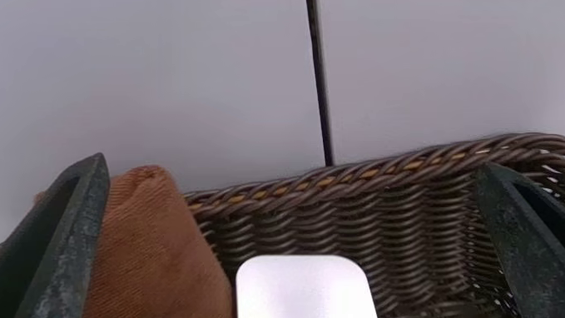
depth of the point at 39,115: 234 millimeters
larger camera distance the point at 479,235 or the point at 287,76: the point at 479,235
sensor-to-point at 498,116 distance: 278 millimeters
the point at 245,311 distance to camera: 229 millimeters
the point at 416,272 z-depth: 306 millimeters
